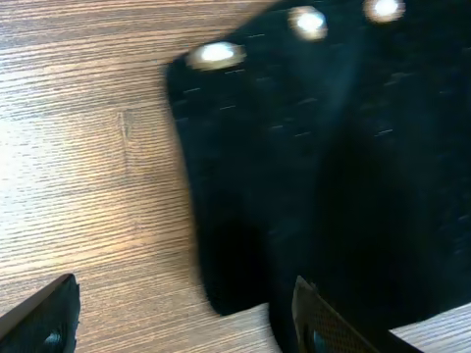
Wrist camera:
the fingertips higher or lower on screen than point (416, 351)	Higher.
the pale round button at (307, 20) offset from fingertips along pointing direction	185 mm.
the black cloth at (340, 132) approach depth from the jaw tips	166 mm.
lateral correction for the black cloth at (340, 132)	Right.
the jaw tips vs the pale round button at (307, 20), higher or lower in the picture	Lower.
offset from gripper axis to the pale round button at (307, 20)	Right by 86 mm / up by 74 mm.
